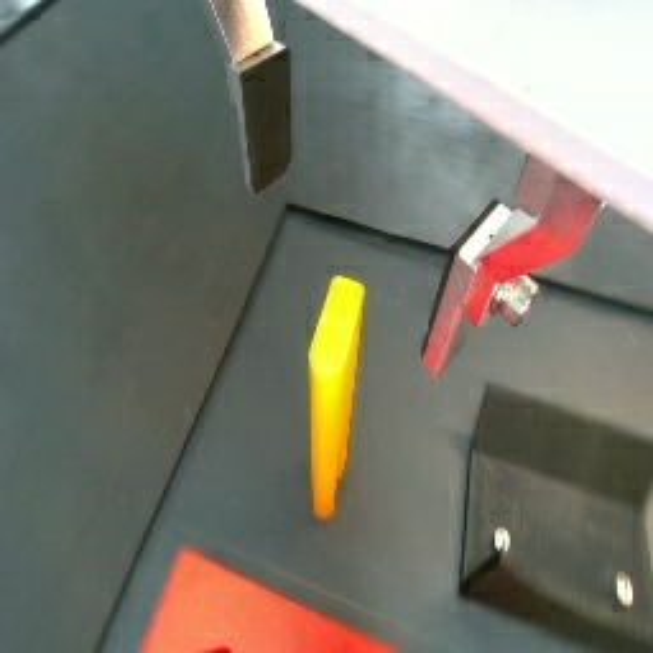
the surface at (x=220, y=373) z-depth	33.4 centimetres.
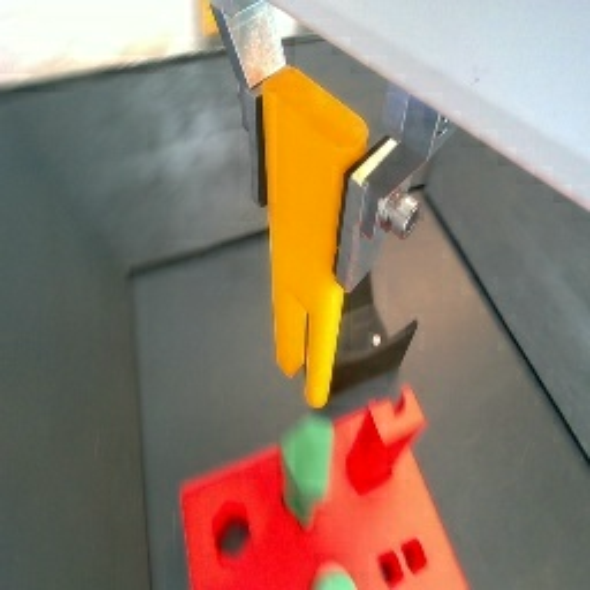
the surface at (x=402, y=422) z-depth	27.8 centimetres.
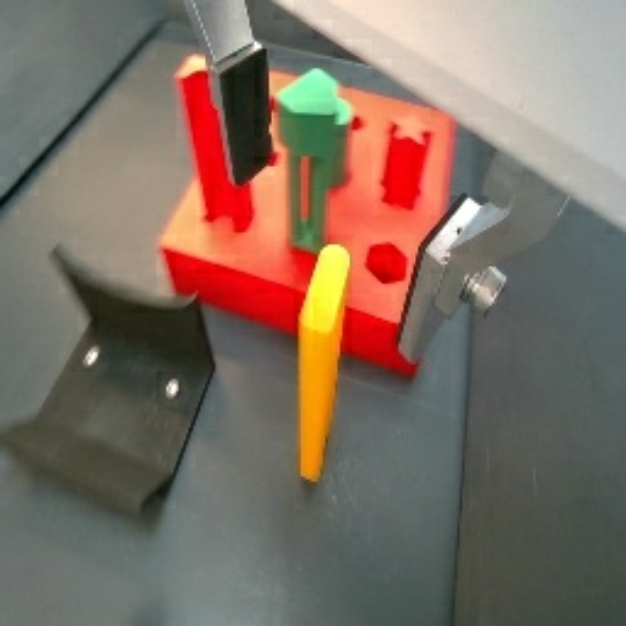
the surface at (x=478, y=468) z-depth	27.3 centimetres.
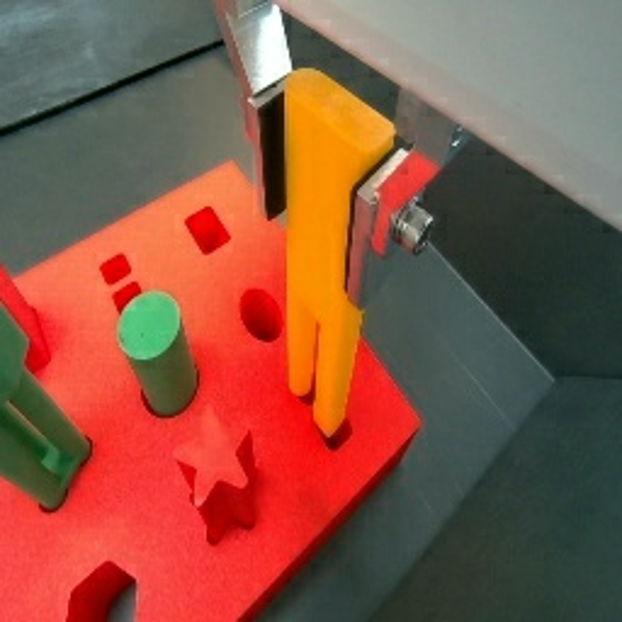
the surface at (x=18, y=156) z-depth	39.7 centimetres.
